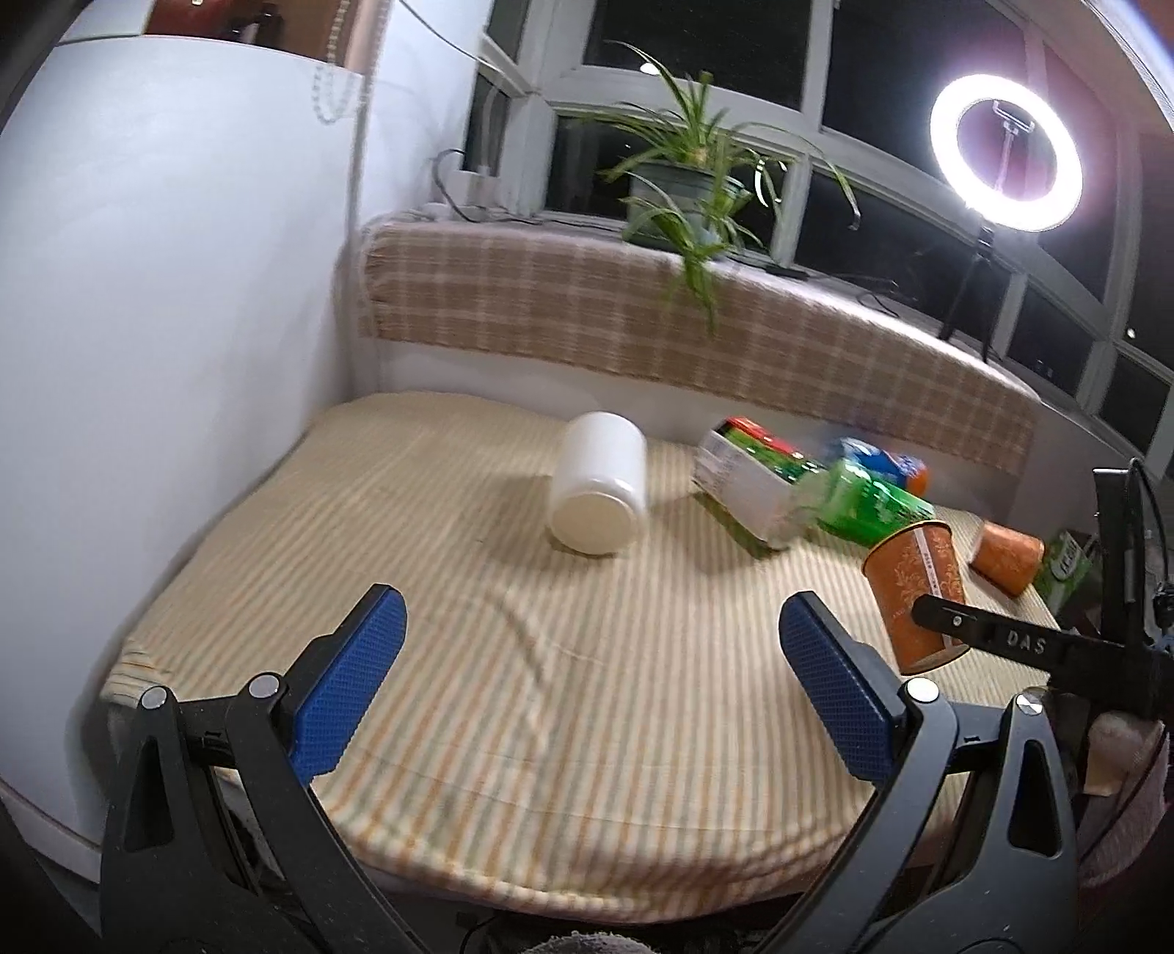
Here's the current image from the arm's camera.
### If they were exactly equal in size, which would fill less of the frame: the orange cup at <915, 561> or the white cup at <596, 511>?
the white cup

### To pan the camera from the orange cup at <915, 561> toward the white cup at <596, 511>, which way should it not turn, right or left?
right

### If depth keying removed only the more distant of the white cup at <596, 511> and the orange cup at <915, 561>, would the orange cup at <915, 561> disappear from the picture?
no

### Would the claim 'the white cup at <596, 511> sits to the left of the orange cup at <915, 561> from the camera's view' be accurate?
yes

